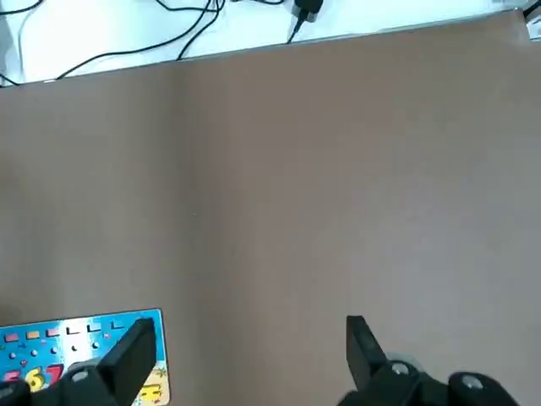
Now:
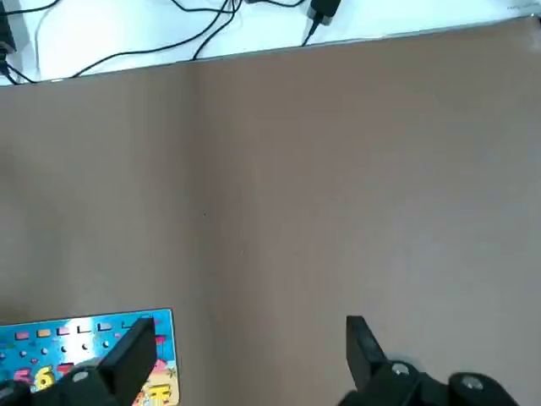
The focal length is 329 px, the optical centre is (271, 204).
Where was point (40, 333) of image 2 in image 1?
[30, 335]
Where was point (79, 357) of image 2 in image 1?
[69, 358]
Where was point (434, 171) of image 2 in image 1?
[422, 167]
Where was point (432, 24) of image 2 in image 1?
[418, 19]
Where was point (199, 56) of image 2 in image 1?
[184, 55]
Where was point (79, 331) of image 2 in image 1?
[69, 333]
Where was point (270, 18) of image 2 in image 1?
[255, 16]
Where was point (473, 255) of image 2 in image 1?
[462, 251]
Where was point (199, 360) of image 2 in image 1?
[188, 360]
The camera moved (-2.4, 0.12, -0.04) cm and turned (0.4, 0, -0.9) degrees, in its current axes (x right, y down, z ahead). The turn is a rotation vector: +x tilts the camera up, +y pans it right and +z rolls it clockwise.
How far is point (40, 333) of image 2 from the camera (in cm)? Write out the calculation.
Same point in image 1: (30, 335)
Lens distortion: small
With the camera's turn undone = (30, 335) rotated by (-0.4, 0, 0.9) degrees = (27, 334)
Parallax in x = 27 - 40 = -13 px
Pixels from centre = 27 - 271 = -244 px
Depth = (focal length * move right - pixels from centre * move ahead) / parallax = (329 * (-2.4) - (-244) * (-0.04)) / (-13) = (-789.6 - 9.76) / (-13) = -799.36 / (-13) = 61.5 cm
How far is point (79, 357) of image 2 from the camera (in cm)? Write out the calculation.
Same point in image 1: (69, 358)
Lens distortion: small
With the camera's turn undone = (69, 358) rotated by (-0.4, 0, 0.9) degrees = (66, 358)
Parallax in x = 66 - 79 = -13 px
Pixels from centre = 66 - 271 = -205 px
Depth = (focal length * move right - pixels from centre * move ahead) / parallax = (329 * (-2.4) - (-205) * (-0.04)) / (-13) = (-789.6 - 8.2) / (-13) = -797.8 / (-13) = 61.4 cm
